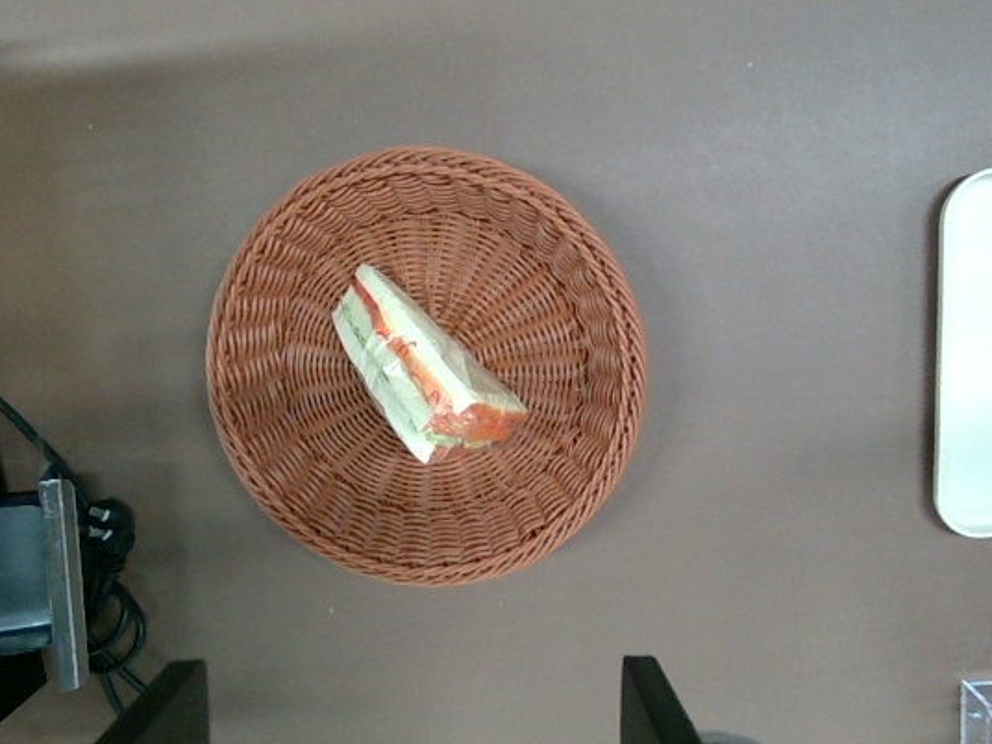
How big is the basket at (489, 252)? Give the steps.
True size ≈ 29.0 cm
Opposite edges: (208, 366), (644, 366)
Apparent size = 644 − 208 = 436 px
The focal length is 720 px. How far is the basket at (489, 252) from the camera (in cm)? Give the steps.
Depth = focal length × true size / apparent size = 720 × 29.0 / 436 = 47.9 cm
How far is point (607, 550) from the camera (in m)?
0.551
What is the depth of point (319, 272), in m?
0.508
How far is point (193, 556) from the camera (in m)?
0.562
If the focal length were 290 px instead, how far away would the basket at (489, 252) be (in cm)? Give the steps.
Depth = focal length × true size / apparent size = 290 × 29.0 / 436 = 19.3 cm
